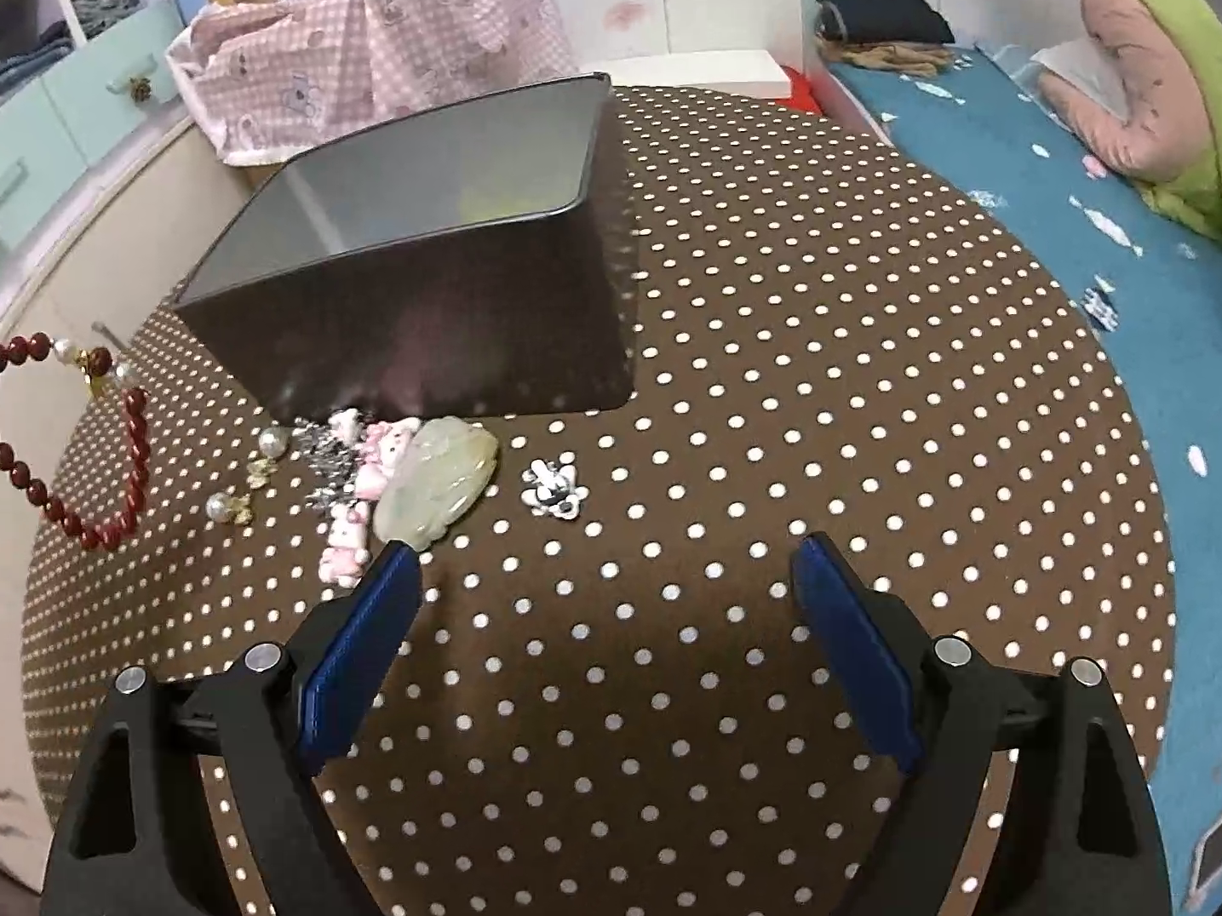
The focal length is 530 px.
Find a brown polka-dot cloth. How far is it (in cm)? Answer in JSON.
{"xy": [609, 741], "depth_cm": 10.4}
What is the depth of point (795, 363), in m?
0.15
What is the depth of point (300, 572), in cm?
14.6
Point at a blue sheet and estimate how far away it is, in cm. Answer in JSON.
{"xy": [1011, 168], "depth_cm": 65.3}
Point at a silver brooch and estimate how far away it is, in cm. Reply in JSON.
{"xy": [552, 491], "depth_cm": 13.8}
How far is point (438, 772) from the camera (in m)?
0.10
